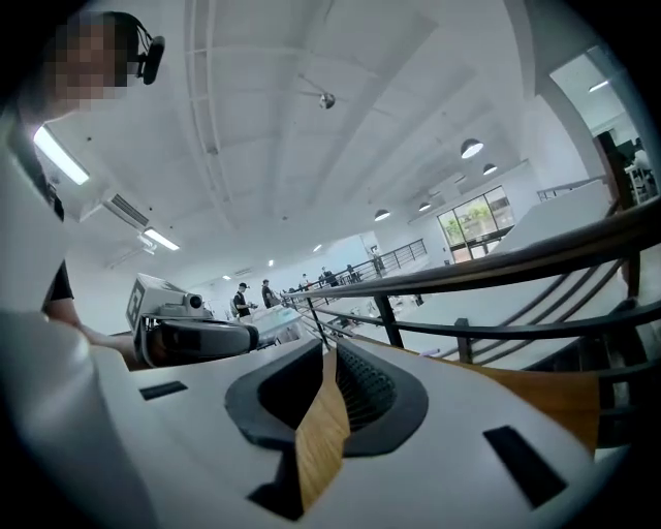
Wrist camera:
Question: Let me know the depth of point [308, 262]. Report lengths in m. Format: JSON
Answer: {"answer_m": 6.05}

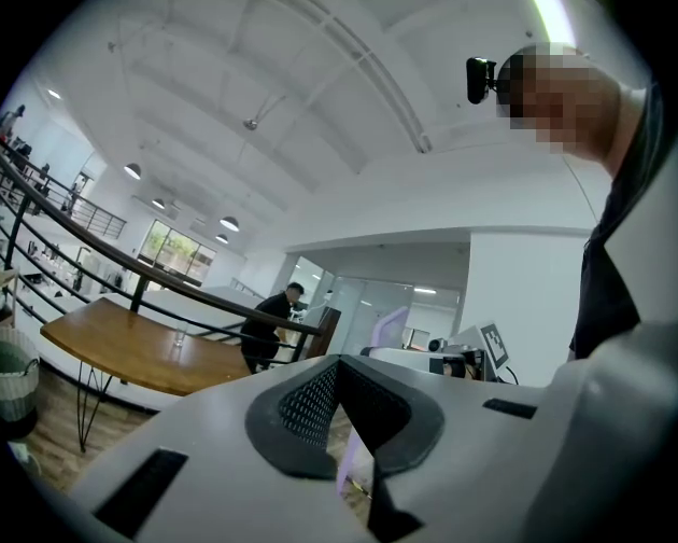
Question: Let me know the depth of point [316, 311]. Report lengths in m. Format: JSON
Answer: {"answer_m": 4.78}

